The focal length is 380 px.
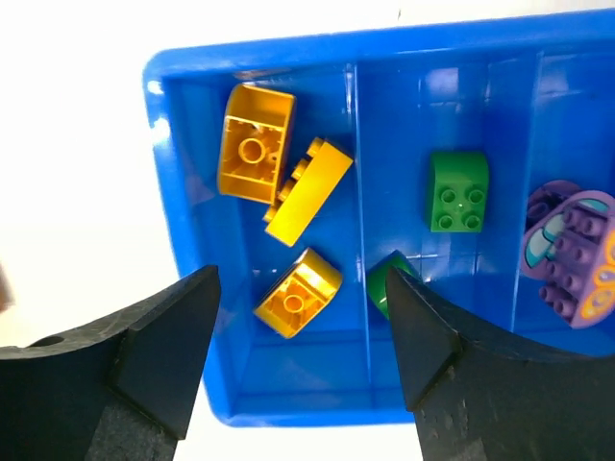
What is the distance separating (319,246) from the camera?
0.262m

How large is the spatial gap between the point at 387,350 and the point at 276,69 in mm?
190

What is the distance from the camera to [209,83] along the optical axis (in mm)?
185

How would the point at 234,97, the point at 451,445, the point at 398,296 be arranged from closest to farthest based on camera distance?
the point at 451,445, the point at 398,296, the point at 234,97

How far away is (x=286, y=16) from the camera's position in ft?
0.721

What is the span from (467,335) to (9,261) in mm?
323

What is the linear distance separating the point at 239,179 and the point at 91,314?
17.7cm

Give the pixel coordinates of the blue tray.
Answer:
[288, 43]

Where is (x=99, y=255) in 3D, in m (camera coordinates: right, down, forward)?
(-0.157, 0.020, 0.271)

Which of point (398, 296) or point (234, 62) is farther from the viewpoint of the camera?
point (234, 62)

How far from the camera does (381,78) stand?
225mm

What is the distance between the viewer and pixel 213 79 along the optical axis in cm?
17.3

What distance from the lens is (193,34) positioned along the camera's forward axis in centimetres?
22.4

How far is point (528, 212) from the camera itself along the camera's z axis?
23.4cm

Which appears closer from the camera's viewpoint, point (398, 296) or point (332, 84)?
point (398, 296)

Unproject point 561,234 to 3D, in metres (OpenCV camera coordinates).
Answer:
(0.142, 0.004, 0.216)

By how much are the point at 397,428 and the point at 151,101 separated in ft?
1.009

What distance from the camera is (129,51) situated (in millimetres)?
227
